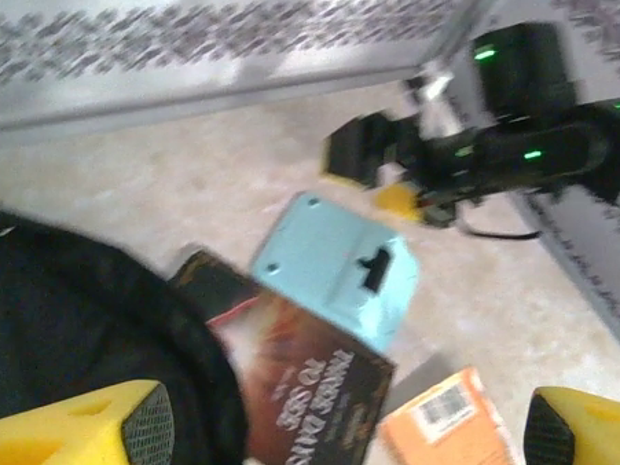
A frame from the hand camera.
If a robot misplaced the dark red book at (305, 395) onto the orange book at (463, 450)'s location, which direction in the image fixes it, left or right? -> left
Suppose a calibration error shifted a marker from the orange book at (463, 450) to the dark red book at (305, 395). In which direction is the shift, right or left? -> left
